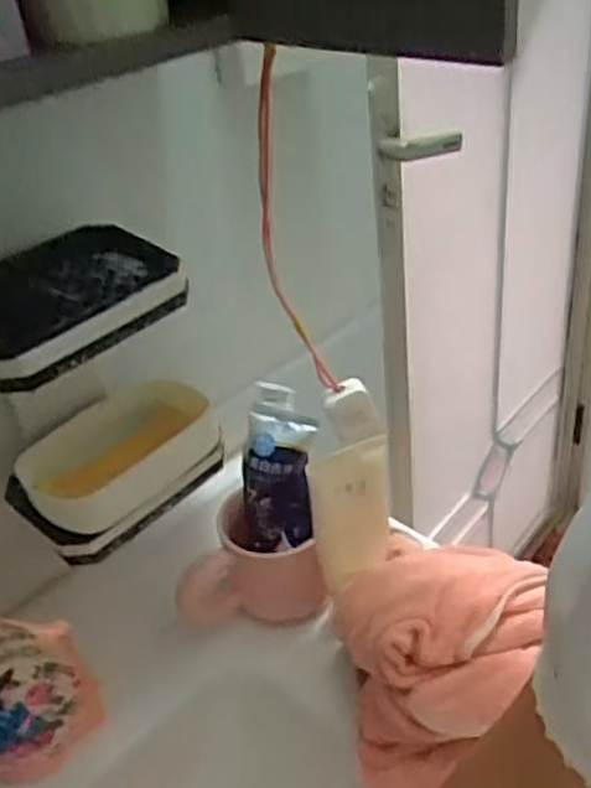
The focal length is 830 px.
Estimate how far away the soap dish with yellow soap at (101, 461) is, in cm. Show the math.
Edge pixels: (31, 525), (208, 398)
True size ≈ 14.6 cm
Apparent size = sqrt((208 - 31)^2 + (525 - 398)^2) = 218 px
Distance = focal length * true size / apparent size = 830 * 14.6 / 218 = 55.6 cm
